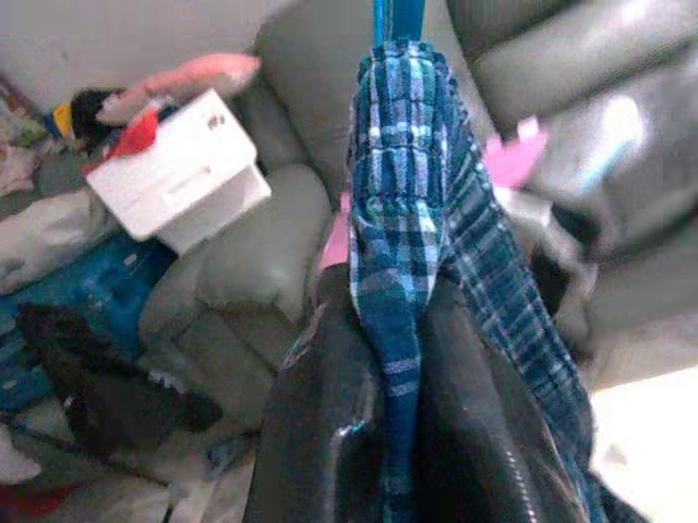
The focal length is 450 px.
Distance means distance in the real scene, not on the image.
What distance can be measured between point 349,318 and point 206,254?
1012mm

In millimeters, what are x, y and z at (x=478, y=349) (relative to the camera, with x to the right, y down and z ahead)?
(18, 12, 63)

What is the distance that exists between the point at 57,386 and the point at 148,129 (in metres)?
0.59

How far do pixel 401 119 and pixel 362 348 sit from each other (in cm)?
4.1

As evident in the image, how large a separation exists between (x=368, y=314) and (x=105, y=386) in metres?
0.90

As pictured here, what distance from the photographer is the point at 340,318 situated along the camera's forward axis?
7.0cm

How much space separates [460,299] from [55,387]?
0.96m

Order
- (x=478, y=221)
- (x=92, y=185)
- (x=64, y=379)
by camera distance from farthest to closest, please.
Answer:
(x=92, y=185) > (x=64, y=379) > (x=478, y=221)

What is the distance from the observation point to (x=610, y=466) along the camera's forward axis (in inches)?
32.65

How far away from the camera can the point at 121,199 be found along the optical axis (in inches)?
39.69

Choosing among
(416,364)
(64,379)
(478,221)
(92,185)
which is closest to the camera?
(416,364)

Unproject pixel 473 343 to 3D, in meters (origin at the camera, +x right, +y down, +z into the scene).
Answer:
(0.018, 0.012, 0.064)

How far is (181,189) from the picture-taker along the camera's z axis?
3.394 feet

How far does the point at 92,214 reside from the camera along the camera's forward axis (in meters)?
1.08

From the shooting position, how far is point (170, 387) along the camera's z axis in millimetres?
864

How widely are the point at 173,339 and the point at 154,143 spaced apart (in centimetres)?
46.1

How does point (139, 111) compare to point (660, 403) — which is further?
point (139, 111)

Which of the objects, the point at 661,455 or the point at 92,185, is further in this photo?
the point at 92,185

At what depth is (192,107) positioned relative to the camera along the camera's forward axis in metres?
1.05

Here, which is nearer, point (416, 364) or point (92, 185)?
point (416, 364)

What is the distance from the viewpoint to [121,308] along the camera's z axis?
1006 millimetres

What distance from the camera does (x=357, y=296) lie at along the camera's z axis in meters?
0.07

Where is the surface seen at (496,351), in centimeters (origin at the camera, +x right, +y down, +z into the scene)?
(2.2, 1.3, 6.6)
